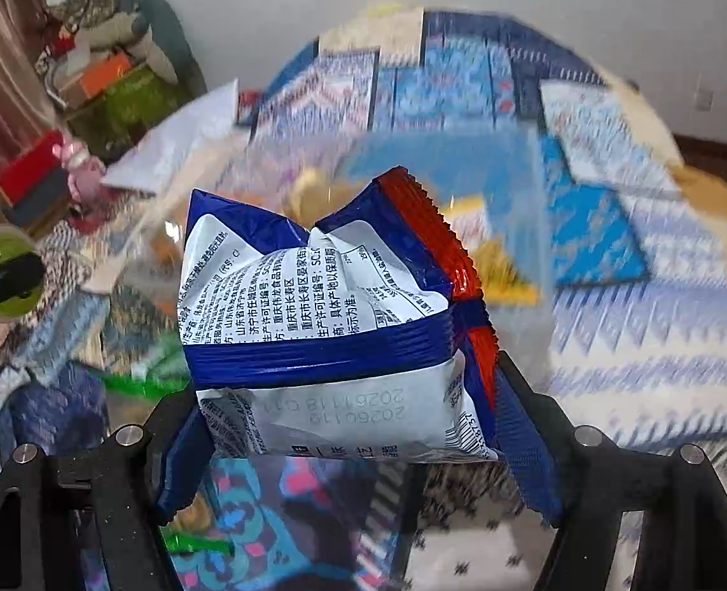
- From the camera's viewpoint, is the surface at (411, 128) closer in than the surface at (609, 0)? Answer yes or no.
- yes
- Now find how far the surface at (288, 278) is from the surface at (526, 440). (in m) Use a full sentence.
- The estimated distance from the surface at (288, 278) to the surface at (526, 440) is 0.065 metres.
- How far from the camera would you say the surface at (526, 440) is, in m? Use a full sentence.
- The range from the camera to the surface at (526, 440) is 0.076 metres.
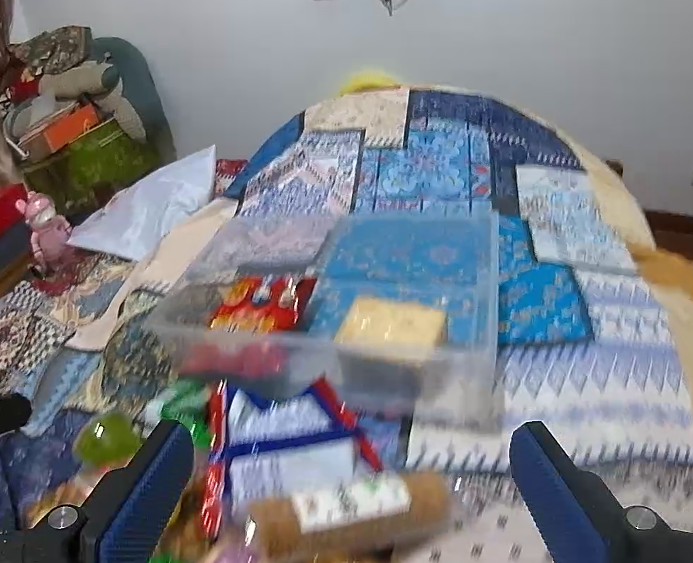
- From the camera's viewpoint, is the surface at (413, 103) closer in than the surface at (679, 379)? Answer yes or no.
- no
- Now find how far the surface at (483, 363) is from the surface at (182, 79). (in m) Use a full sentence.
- The estimated distance from the surface at (483, 363) to the surface at (182, 79) is 1.764 metres.
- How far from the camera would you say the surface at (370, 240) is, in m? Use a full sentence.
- The range from the camera to the surface at (370, 240) is 0.479 metres.
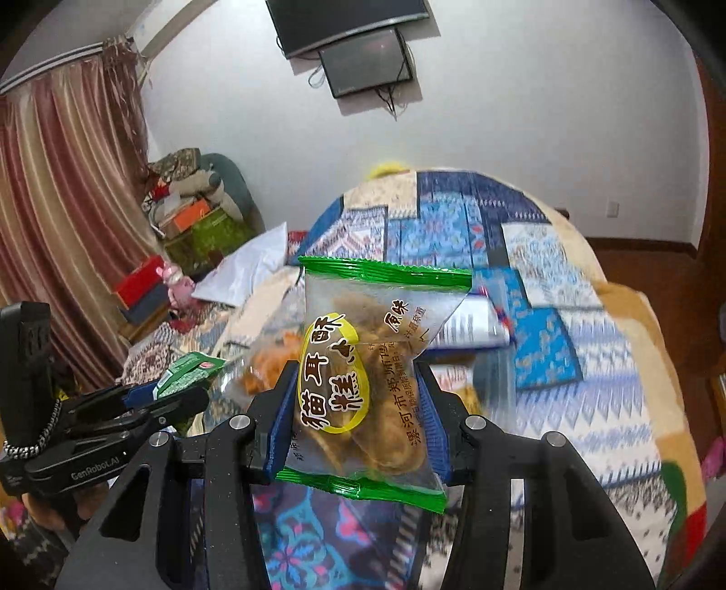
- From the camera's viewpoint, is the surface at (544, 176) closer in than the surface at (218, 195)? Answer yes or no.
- yes
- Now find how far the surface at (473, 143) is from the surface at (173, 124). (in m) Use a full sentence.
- The estimated distance from the surface at (473, 143) to the surface at (173, 124) is 1.957 metres.
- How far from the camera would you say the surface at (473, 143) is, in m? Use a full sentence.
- The range from the camera to the surface at (473, 143) is 1.098 metres.
